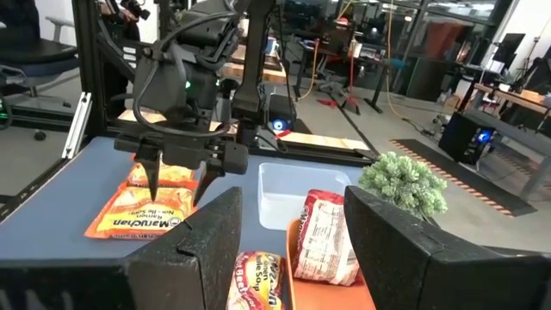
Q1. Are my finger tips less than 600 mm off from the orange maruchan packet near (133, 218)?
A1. yes

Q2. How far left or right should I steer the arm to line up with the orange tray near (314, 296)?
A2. In the left-right direction, the orange tray is displaced from the claw by 46 mm right.

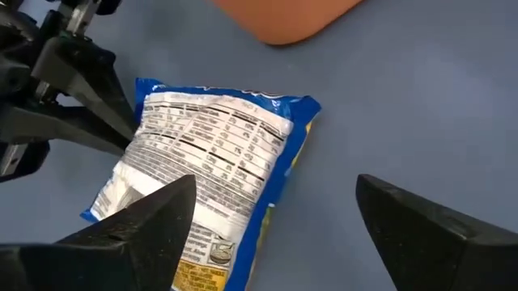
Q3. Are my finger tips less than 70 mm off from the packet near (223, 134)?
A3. yes

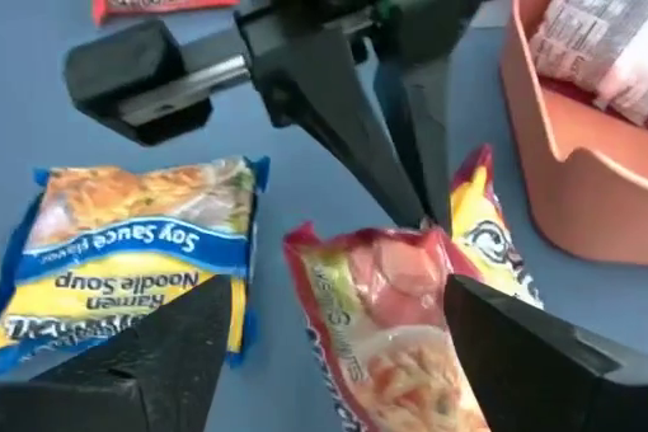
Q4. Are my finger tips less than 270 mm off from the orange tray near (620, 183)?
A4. yes

